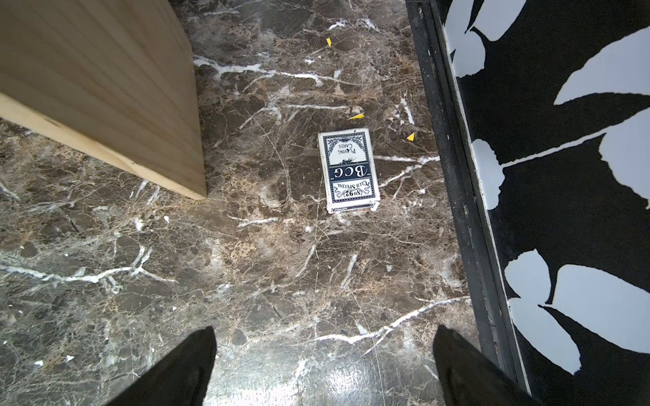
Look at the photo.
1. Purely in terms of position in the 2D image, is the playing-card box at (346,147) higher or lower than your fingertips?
higher
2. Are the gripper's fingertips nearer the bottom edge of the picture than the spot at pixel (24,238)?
yes
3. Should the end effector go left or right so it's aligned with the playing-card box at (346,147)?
right
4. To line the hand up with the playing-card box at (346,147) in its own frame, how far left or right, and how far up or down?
right 2.9 centimeters / up 2.5 centimeters
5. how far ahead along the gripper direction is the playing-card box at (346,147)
~22.5 centimeters
